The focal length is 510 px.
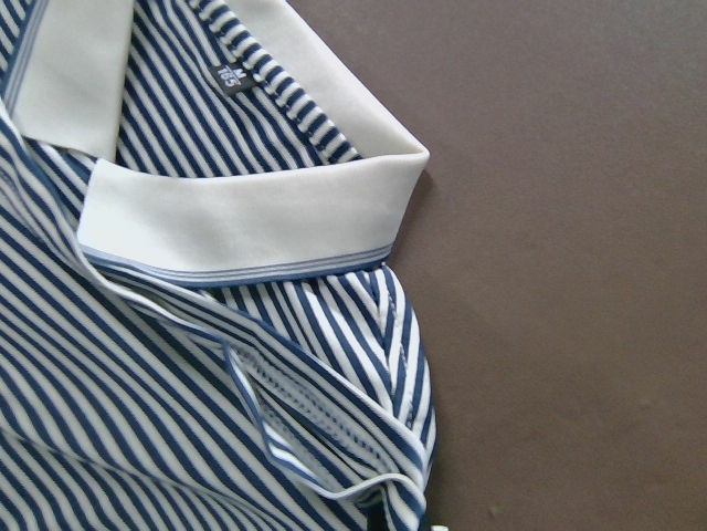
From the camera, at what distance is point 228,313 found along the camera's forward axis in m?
0.196

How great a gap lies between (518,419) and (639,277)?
0.236 ft

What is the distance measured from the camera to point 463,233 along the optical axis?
20.6 cm

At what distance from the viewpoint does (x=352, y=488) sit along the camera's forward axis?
181 mm

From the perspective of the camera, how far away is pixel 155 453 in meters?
0.195

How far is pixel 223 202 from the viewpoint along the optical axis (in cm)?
20.8

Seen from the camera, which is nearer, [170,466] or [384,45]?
[170,466]

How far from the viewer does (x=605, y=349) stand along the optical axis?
196mm

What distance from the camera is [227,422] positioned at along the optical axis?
19.7cm

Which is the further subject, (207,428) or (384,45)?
(384,45)

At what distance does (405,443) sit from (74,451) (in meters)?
0.128

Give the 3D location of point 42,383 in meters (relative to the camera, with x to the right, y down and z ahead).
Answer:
(-0.125, 0.048, 0.204)

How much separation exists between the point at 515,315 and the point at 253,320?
0.102 metres

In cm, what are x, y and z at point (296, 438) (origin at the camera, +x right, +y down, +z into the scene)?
(-2.2, 6.4, 18.9)

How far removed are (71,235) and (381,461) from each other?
0.148 meters

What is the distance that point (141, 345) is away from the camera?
8.01 inches

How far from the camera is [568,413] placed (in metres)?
0.195

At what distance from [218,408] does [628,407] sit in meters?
0.156

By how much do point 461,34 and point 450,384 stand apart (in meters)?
0.144

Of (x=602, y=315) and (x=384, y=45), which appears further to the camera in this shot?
(x=384, y=45)

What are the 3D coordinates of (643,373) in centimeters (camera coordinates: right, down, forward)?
(10.9, 4.1, 19.3)
